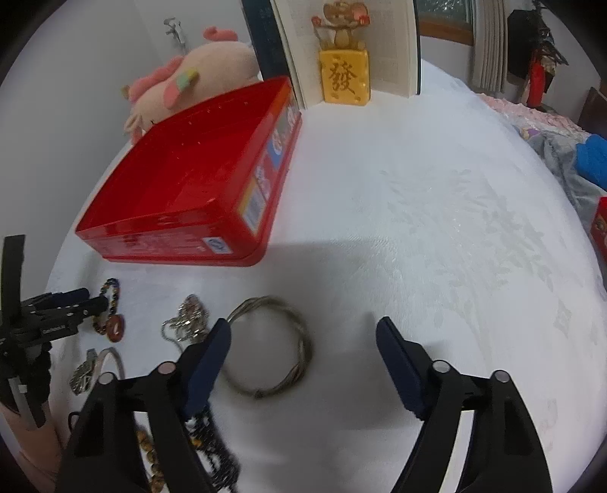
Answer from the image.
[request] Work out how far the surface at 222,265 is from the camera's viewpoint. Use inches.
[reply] ~7.0 in
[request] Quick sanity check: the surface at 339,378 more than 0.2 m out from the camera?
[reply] No
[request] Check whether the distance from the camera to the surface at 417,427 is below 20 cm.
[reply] Yes
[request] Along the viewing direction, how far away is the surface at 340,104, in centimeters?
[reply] ~29.3 cm
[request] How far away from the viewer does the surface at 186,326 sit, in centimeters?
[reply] ~15.9 cm
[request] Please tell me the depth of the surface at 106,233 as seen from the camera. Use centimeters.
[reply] ~15.8 cm
